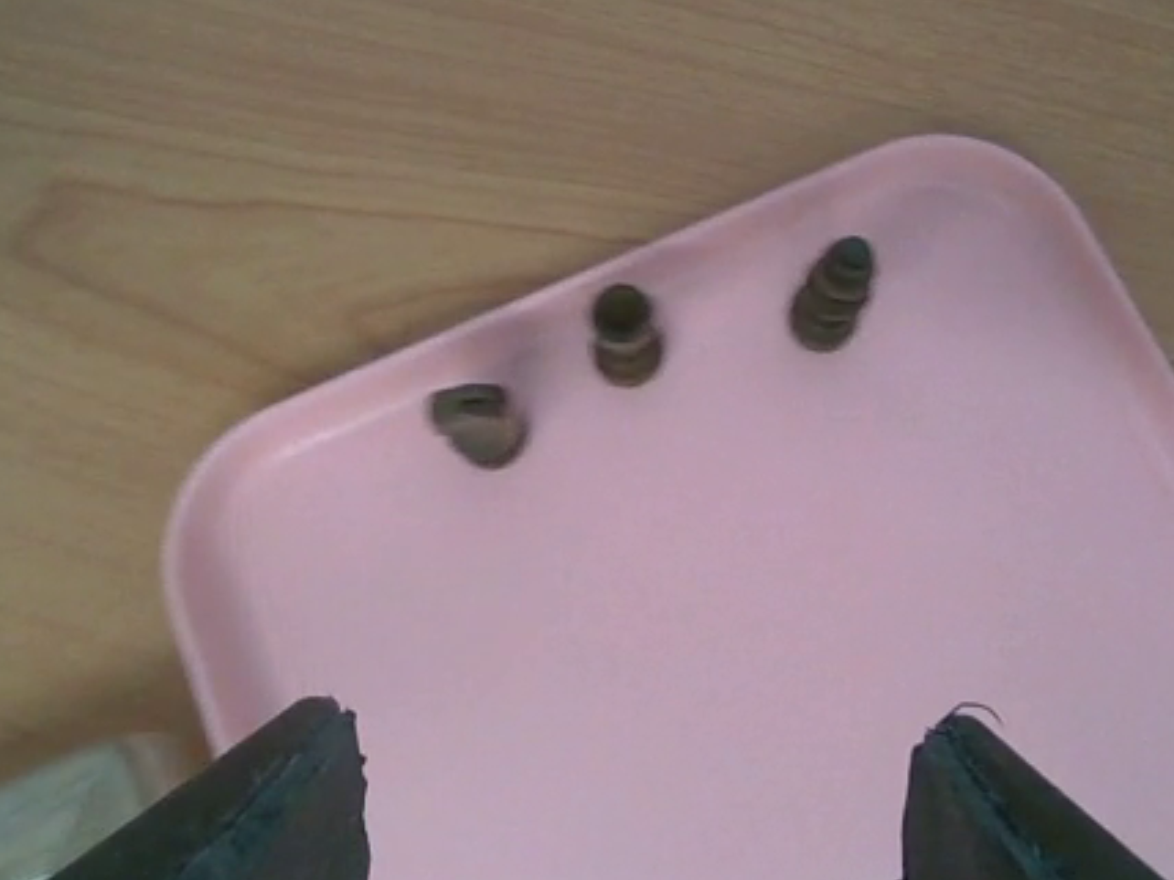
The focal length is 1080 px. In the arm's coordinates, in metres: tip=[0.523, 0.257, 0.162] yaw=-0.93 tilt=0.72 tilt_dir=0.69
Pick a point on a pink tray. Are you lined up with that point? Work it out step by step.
Pink tray: pixel (645, 659)
Spot straight below the gripper: (675, 725)
Error right in the picture ≈ -0.007 m
Error up in the picture ≈ 0.014 m
Picture right, in the arm's axes = (cos(yaw), sin(yaw)) = (cos(-0.93), sin(-0.93)) = (0.598, -0.802)
Picture up, in the arm's axes = (-sin(yaw), cos(yaw)) = (0.802, 0.598)
Move = error right × picture right + error up × picture up = -0.007 × (0.598, -0.802) + 0.014 × (0.802, 0.598) = (0.007, 0.014) m
New position = tip + move = (0.523, 0.257) + (0.007, 0.014) = (0.530, 0.271) m
Length of the move = √(0.007² + 0.014²) = 0.016 m
Lined up (within 0.02 m)? 0.016 < 0.02, so yes
